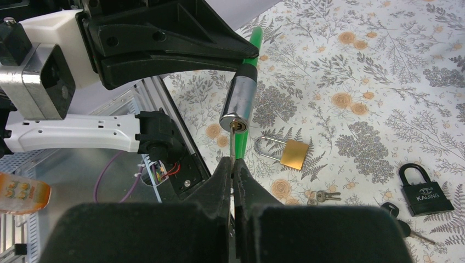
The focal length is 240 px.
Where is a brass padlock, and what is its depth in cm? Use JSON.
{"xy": [296, 149], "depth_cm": 49.1}
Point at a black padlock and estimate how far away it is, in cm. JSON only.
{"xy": [428, 202], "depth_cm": 38.0}
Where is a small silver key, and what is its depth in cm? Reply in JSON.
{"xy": [323, 195], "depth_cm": 45.2}
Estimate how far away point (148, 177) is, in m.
0.58
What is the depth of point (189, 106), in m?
0.64
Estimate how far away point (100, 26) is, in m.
0.16
